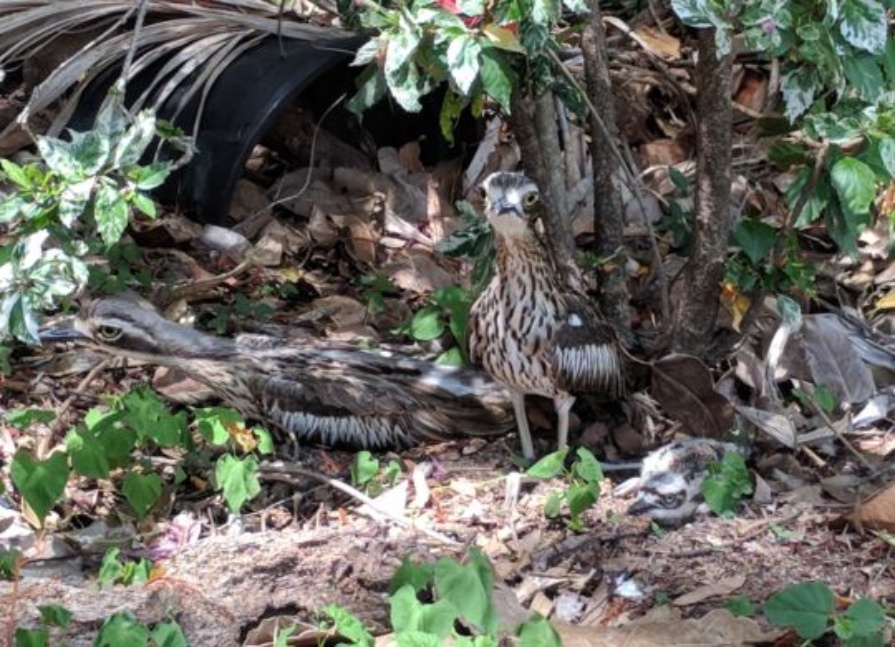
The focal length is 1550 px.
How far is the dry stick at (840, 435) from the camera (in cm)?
461.9
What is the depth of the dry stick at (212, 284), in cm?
574.2
